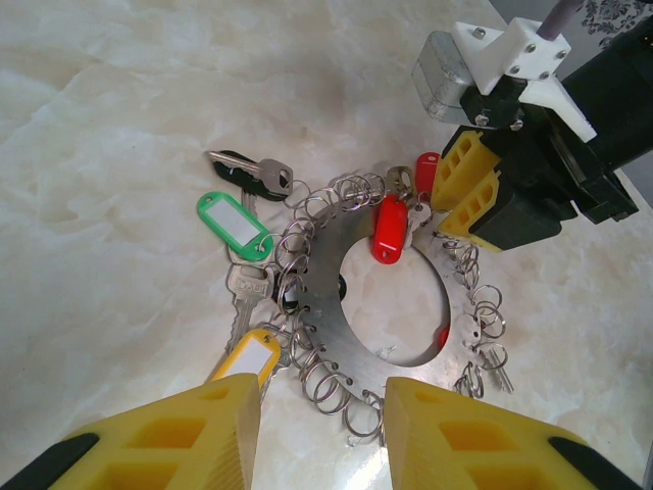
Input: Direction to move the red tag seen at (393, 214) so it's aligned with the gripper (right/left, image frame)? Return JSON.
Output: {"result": "left"}
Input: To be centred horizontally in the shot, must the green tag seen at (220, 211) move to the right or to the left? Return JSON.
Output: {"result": "right"}
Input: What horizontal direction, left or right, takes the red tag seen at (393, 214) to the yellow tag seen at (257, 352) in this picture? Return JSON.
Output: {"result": "left"}
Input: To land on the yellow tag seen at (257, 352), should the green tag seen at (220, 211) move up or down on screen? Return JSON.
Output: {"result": "down"}
